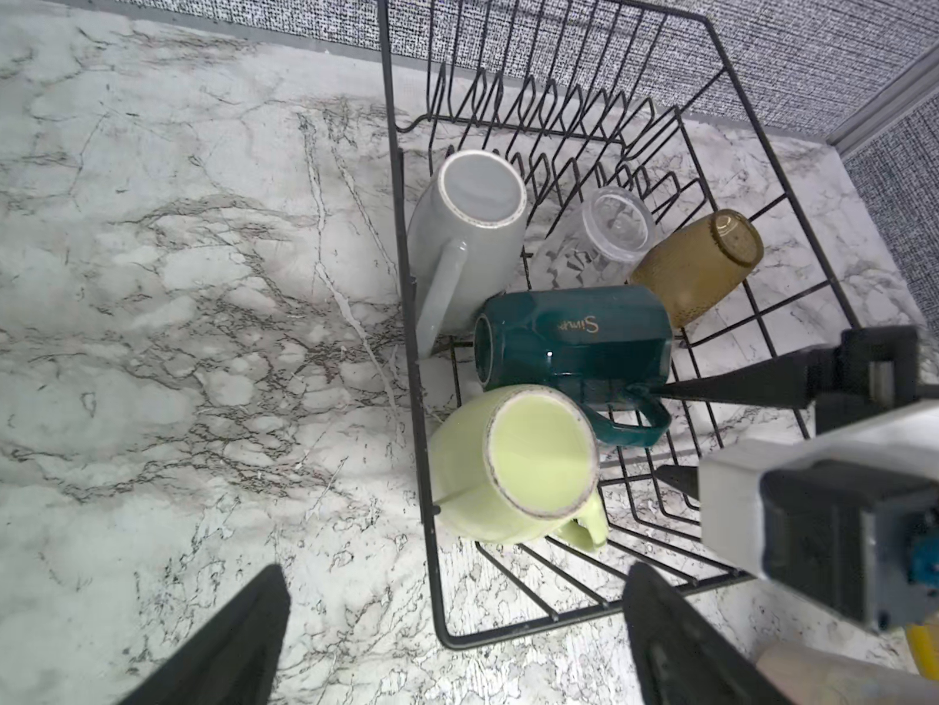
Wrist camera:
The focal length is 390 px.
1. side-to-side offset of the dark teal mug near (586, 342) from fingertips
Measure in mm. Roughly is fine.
right by 72
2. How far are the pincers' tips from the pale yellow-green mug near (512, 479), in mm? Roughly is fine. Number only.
71
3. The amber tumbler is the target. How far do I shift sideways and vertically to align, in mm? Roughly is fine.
right by 198, up by 18
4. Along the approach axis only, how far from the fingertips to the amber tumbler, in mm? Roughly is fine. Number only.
240
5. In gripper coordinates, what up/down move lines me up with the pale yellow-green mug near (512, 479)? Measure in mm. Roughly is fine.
down by 25
